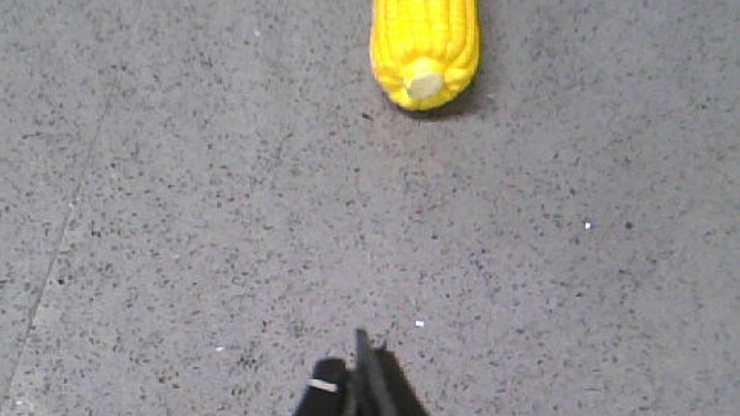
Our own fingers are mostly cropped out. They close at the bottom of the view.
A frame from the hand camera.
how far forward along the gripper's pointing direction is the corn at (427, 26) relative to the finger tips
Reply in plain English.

To be level with the corn at (427, 26), the gripper must still advance 236mm.

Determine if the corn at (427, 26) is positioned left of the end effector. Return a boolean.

False

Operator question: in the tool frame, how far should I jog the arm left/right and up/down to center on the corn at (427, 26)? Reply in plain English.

To line the gripper up with the corn at (427, 26) in its own frame, it should move 31mm right and 29mm up.

